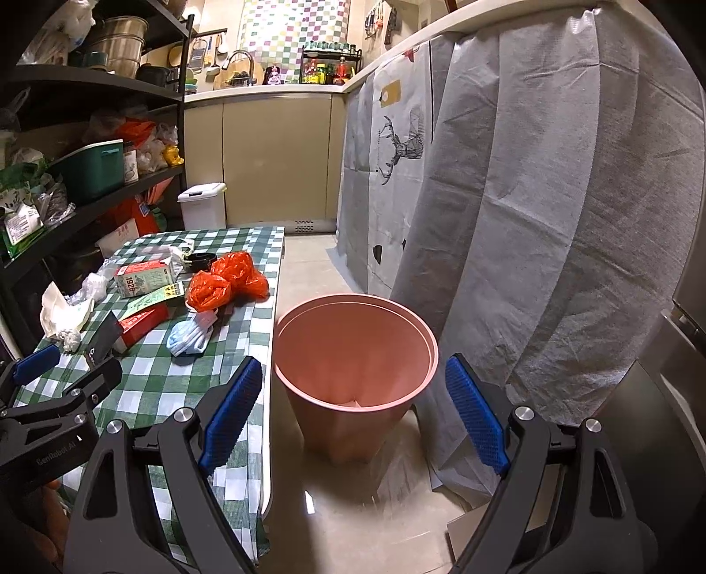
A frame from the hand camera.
Along the optical axis, the pink bin at (353, 353) is offset behind the point at (255, 343) by 21.6cm.
Depth comparison of the point at (516, 247) and the point at (313, 515): the farther is the point at (313, 515).
The distance between the lens and the point at (330, 413) is 29.4cm.
The scene depth at the point at (420, 196) is 42.6cm.
The range from the camera to the point at (536, 270) is 24.7cm.
The z-distance from the camera to the point at (309, 344) is 48.9cm.
The distance of the point at (313, 515) from the pink bin at (353, 353) is about 34.3cm.
distance from the point at (536, 270) to the point at (309, 344) is roughly 38.9cm
